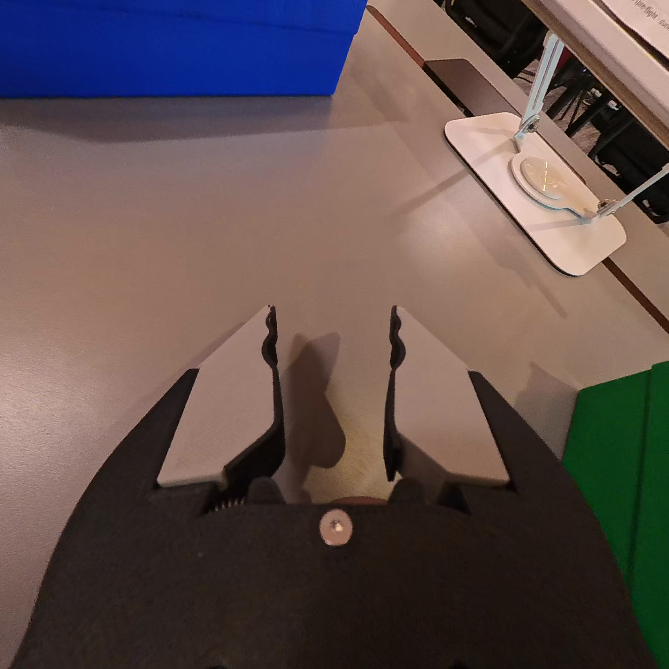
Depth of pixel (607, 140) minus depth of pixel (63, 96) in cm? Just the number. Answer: 108.6
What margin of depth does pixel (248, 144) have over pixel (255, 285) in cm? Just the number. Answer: 4.5
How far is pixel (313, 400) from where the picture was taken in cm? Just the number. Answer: 16.8
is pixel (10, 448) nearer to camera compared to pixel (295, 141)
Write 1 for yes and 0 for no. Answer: 1
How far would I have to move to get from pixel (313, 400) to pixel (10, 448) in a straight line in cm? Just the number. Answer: 13.8
